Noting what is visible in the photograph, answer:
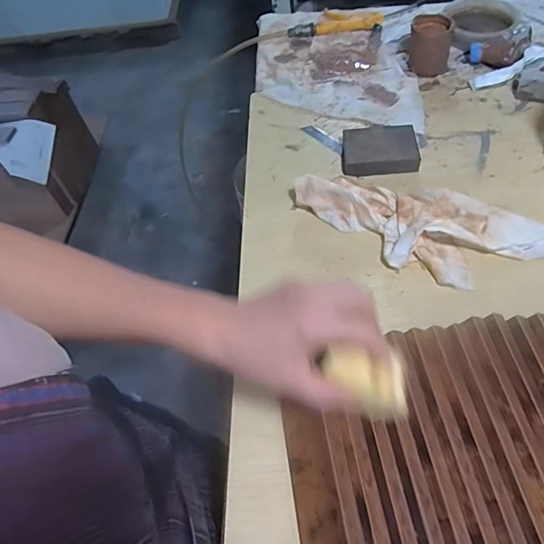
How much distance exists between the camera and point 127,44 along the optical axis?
253.9 cm

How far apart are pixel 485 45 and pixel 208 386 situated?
93.7 centimetres

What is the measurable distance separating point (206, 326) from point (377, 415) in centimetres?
15.1

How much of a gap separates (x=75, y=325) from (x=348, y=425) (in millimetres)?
235

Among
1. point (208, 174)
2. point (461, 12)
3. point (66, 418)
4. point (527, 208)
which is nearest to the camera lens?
point (66, 418)

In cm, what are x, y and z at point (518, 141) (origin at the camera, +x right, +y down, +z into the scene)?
(34.2, -18.1, 59.2)

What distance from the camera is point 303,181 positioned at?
56.1 cm

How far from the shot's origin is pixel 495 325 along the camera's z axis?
41.7 centimetres

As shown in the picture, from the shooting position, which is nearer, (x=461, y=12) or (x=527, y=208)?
(x=527, y=208)

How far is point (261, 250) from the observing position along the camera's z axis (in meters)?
0.575

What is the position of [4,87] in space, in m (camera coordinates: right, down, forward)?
(-0.919, -0.642, 1.610)

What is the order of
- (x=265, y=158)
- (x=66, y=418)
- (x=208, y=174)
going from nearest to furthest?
(x=66, y=418) < (x=265, y=158) < (x=208, y=174)

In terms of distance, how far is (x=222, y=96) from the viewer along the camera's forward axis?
2072mm

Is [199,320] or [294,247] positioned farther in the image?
[294,247]

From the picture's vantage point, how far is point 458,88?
66.8 centimetres

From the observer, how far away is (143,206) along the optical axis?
1829 millimetres

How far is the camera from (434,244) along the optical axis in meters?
0.524

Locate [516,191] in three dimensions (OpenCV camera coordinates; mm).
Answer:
(315, -105, 554)

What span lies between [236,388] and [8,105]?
1.526 meters

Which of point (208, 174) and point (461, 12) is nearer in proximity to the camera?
point (461, 12)

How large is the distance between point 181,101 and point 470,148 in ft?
6.016

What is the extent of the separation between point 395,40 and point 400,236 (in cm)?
44.2

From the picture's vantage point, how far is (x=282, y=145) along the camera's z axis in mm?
655
